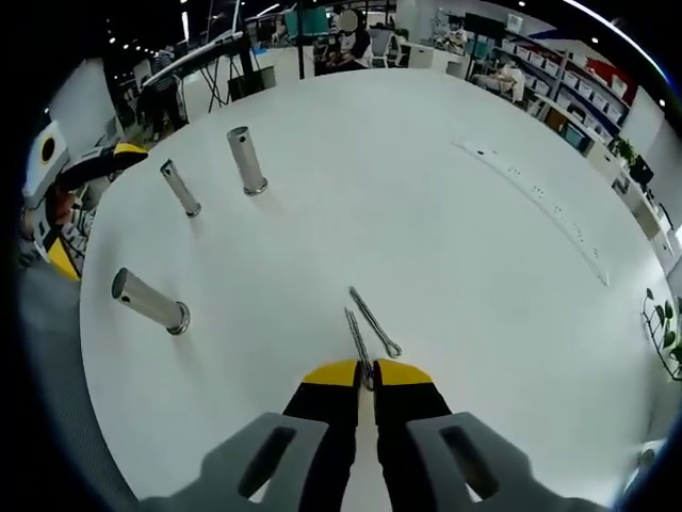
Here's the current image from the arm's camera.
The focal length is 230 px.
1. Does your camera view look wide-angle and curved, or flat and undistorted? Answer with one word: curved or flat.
Curved
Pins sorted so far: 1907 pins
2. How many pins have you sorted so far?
1907 pins so far
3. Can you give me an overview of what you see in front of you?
I'm looking across a large white table, with my yellow-tipped gripper at the bottom of the view, next to two thin metal pins. Three metal cylinders with flanged ends sit on the left side of the table, and a long white strip lies on the right. Behind the table is an office-like room with people, desks and shelves, and another yellow-tipped gripper is visible at the left edge.
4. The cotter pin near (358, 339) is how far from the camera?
Measured from the camera, the cotter pin near (358, 339) is 132 millimetres away.
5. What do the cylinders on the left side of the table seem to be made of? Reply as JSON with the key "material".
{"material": "metal"}
